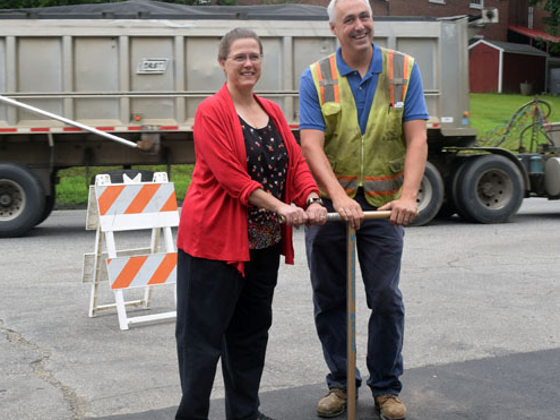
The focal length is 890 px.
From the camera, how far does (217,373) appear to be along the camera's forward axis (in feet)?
17.8

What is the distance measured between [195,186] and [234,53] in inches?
24.7

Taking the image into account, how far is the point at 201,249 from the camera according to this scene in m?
3.99

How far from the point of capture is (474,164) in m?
14.0

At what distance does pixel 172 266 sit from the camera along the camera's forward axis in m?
6.90

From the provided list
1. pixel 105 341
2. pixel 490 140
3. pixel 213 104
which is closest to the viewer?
pixel 213 104

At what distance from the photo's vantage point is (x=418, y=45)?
45.5 feet

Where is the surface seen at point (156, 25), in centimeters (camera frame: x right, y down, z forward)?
(-182, -273, 1308)

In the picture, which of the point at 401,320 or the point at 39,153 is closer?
the point at 401,320

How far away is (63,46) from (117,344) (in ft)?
25.4

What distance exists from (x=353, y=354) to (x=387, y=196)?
2.90 ft

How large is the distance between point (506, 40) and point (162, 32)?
3406cm

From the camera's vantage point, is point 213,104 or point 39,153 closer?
point 213,104

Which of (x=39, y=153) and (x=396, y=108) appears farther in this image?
(x=39, y=153)

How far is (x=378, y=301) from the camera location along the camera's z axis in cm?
438

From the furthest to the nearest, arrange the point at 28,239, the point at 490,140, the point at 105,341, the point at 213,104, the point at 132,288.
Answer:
the point at 490,140 → the point at 28,239 → the point at 132,288 → the point at 105,341 → the point at 213,104

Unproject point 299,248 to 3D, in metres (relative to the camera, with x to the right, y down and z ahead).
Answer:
(0.24, 0.48, 11.18)

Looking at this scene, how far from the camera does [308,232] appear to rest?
4.50 m

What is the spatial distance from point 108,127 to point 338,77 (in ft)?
29.6

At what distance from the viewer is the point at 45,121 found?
41.7 feet

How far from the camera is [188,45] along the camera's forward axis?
13.1m

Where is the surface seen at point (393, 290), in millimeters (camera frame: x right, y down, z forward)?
(551, 391, 4367)

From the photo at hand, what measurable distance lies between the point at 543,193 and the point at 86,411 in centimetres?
1177
